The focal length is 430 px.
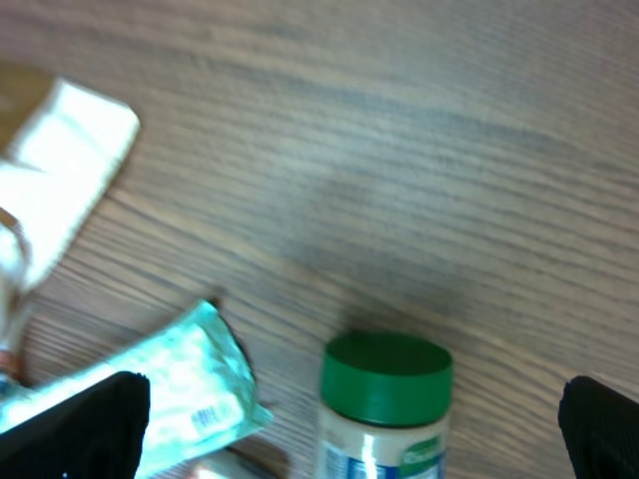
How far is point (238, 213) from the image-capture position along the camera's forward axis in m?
0.251

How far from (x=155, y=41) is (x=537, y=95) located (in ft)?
0.711

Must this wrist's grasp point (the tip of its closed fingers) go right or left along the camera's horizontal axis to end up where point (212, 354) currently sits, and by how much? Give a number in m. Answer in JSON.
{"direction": "left", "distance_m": 0.066}

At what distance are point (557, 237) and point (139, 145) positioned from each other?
0.245m

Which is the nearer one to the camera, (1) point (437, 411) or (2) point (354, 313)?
(1) point (437, 411)

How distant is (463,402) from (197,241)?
0.183 metres

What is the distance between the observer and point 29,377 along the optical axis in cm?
26.5

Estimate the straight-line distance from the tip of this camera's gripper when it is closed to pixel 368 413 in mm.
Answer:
104

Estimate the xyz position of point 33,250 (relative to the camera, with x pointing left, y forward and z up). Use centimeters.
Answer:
(15.5, 24.9, -0.6)

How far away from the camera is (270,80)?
0.799 feet

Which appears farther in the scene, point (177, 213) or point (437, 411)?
point (177, 213)

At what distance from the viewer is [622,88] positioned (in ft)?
0.762

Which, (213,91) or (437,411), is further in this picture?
(213,91)

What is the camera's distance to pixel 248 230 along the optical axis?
0.251m

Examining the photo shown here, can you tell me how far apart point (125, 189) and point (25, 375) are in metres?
0.124

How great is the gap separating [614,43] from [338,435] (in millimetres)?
259

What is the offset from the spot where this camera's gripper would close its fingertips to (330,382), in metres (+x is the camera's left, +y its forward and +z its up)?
(0.002, 0.110, -0.033)

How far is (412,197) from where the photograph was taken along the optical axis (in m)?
0.244

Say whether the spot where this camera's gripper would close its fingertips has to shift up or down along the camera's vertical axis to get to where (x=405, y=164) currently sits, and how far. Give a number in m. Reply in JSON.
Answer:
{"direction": "up", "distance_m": 0.077}

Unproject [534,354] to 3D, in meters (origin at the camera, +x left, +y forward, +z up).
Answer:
(-0.129, 0.248, -0.069)

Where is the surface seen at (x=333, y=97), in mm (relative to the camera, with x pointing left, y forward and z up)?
(-8, 242, 80)

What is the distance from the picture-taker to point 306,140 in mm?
245

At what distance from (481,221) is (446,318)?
0.060m

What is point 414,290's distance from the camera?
0.249 meters

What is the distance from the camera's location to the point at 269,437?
0.855 feet
